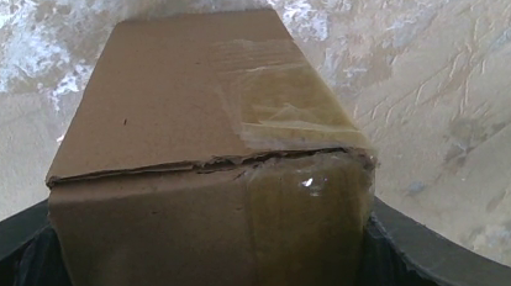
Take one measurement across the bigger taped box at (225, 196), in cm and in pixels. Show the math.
Real span ≈ 6.0 cm
Edges: (51, 196), (370, 196)
Apparent span = 370 - 51 = 319 px
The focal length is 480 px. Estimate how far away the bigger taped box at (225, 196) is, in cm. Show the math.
Depth = focal length × real span / apparent span = 480 × 6.0 / 319 = 9.0 cm
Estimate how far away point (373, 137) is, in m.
0.22
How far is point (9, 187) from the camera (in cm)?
19.8
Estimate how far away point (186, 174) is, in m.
0.09
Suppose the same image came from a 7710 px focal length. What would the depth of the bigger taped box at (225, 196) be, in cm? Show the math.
Depth = focal length × real span / apparent span = 7710 × 6.0 / 319 = 145.0 cm
